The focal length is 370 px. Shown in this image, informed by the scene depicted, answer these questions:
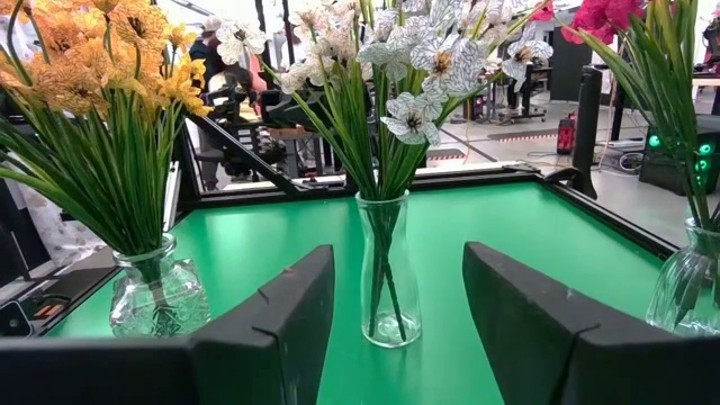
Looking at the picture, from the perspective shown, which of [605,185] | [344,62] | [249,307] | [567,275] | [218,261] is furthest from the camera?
[605,185]

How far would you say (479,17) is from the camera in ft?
0.815

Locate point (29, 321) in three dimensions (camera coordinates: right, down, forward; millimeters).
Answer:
(-371, 135, 408)

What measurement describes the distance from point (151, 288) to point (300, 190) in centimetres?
52.4

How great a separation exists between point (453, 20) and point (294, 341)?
0.244 meters

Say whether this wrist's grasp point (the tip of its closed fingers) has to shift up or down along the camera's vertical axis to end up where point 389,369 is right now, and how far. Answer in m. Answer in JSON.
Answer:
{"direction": "down", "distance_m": 0.135}

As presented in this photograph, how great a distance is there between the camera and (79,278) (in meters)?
0.505

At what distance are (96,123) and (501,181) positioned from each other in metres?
0.735

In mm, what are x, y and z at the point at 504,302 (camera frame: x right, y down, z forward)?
(33, 23, 81)

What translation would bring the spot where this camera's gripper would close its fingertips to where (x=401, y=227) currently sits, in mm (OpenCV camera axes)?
(25, 4, 198)

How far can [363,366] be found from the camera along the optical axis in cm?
34.0

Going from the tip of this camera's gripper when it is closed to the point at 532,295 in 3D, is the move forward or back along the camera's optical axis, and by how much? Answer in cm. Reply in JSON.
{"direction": "back", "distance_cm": 3.6}

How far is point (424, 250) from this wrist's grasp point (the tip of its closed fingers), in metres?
0.446

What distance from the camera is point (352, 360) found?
1.138 feet

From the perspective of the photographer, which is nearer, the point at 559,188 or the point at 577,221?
the point at 577,221

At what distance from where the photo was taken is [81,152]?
248 mm

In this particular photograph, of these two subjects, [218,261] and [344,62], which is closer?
[344,62]

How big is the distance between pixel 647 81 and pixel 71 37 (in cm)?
41.3

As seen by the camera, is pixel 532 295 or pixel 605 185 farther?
pixel 605 185

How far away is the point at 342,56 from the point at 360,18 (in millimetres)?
31

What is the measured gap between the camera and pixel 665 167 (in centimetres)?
289.7

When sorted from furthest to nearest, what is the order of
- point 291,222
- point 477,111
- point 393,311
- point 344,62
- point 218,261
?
point 477,111 → point 291,222 → point 218,261 → point 393,311 → point 344,62

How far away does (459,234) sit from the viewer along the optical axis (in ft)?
1.904

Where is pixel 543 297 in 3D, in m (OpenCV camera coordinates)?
(0.036, 0.019, 0.071)

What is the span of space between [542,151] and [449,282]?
390.2cm

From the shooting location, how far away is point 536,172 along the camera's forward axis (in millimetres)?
786

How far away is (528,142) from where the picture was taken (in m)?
4.247
